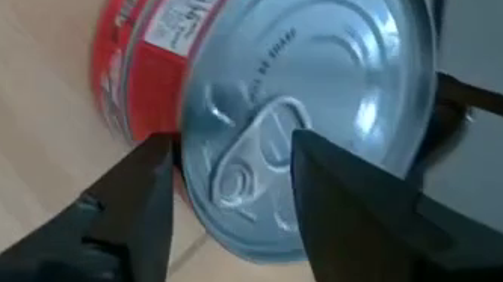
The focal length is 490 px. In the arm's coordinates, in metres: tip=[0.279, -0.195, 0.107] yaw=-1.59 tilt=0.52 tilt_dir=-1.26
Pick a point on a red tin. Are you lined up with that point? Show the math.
Red tin: at (265, 112)
Spot straight below the gripper: (208, 144)
Error right in the image ≈ 0.016 m
Error up in the image ≈ 0.006 m
Image right, in the arm's axes = (cos(yaw), sin(yaw)) = (cos(-1.59), sin(-1.59)) = (-0.019, -1.000)
Image up, in the arm's axes = (-sin(yaw), cos(yaw)) = (1.000, -0.019)
Move = error right * image right + error up * image up = 0.016 * (-0.019, -1.000) + 0.006 * (1.000, -0.019) = (0.006, -0.016) m
Goal = tip + move = (0.279, -0.195) + (0.006, -0.016) = (0.285, -0.211) m
Distance to move = sqrt(0.006^2 + (-0.016)^2) = 0.017 m
Lined up (within 0.02 m)? 0.017 < 0.02, so yes
